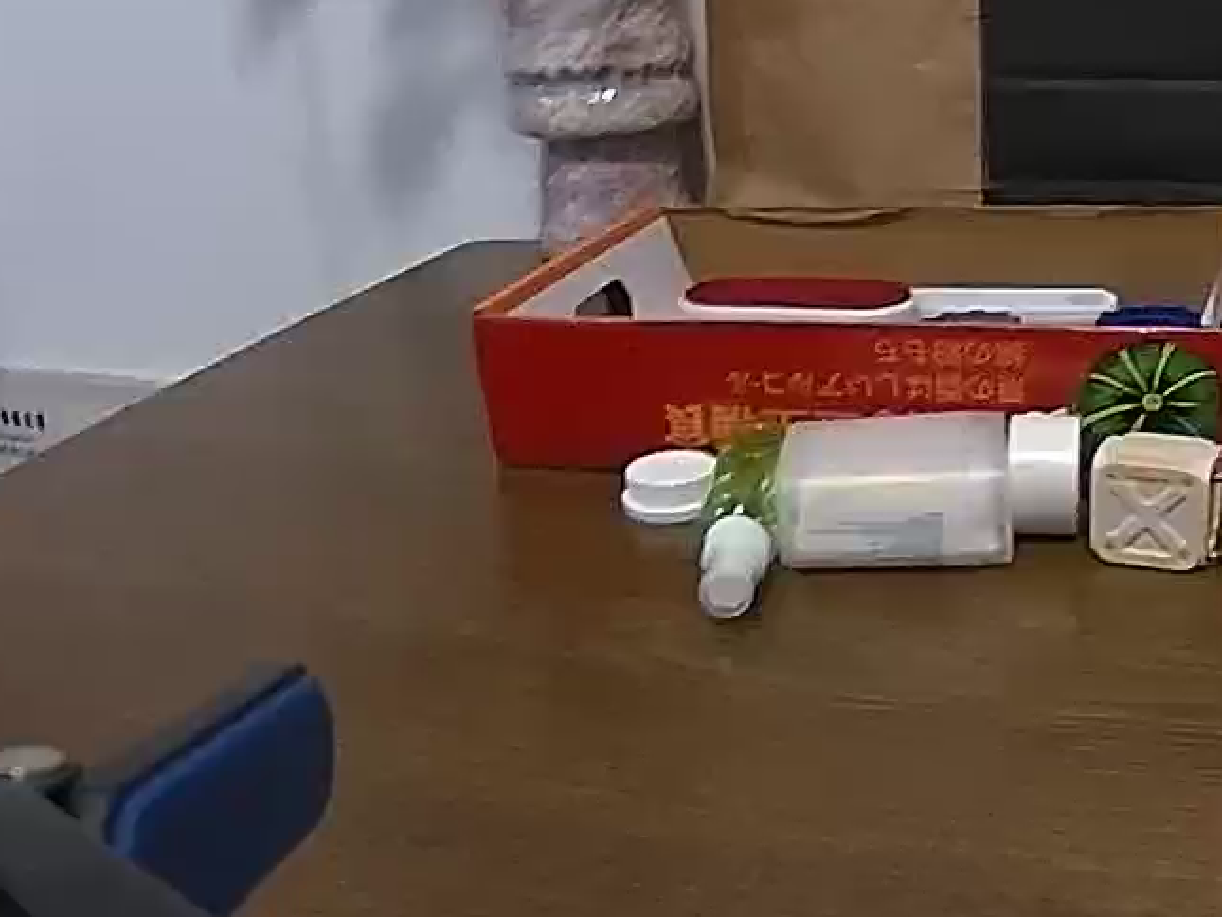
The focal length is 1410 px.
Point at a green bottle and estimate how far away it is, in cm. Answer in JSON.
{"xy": [734, 516], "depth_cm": 49.0}
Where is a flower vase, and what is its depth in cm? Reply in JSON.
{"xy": [595, 80], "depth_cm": 91.7}
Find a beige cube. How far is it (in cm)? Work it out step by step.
Position in the image: (1154, 501)
Edges: (1151, 569), (1161, 435)
Apparent size = sqrt((1161 - 1151)^2 + (569 - 435)^2) = 134 px
Physical size: about 4.7 cm
Depth = focal length * physical size / apparent size = 1410 * 4.7 / 134 = 49.5 cm
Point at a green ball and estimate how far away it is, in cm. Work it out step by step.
Position in the image: (1145, 393)
Edges: (1074, 402), (1219, 385)
Apparent size = sqrt((1219 - 1074)^2 + (402 - 385)^2) = 146 px
Physical size: about 5.6 cm
Depth = focal length * physical size / apparent size = 1410 * 5.6 / 146 = 54.1 cm
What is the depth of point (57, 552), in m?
0.556
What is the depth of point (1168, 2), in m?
0.790
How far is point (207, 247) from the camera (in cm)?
123.1
